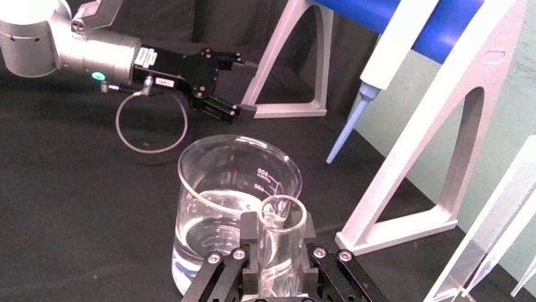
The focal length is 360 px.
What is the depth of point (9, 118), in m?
0.477
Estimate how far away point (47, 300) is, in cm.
28.6
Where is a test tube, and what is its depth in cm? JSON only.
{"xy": [282, 213], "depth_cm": 14.2}
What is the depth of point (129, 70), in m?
0.409
